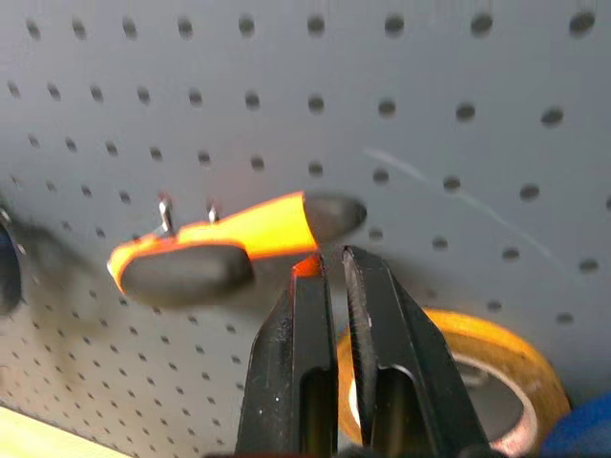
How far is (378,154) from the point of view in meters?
0.13

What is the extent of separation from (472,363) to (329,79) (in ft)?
0.40

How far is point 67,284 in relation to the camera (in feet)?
0.73

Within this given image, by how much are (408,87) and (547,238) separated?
0.07 m

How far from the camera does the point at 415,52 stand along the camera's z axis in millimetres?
110

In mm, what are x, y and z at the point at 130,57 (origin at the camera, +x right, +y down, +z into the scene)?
(-63, -63, 138)

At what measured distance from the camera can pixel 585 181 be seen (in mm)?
113

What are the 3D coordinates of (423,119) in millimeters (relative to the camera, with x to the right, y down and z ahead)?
(39, -34, 118)

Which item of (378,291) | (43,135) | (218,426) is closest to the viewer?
(378,291)

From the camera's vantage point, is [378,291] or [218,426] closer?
[378,291]

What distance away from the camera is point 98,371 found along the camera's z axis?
0.26 m

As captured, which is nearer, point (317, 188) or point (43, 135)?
point (317, 188)

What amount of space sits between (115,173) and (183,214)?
1.44 inches

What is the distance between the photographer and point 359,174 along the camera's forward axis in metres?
0.13

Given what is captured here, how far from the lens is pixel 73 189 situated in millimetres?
181

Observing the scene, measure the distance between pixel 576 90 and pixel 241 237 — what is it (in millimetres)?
117

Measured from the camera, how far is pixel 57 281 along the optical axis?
0.22 m

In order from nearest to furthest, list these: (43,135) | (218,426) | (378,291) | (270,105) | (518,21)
1. (378,291)
2. (518,21)
3. (270,105)
4. (43,135)
5. (218,426)

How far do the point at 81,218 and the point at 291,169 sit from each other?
12.1 centimetres

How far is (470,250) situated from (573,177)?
39 mm

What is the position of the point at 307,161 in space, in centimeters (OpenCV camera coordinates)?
(0.2, -2.4, 13.5)

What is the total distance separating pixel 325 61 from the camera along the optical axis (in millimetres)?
118

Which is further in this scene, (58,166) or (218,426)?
(218,426)
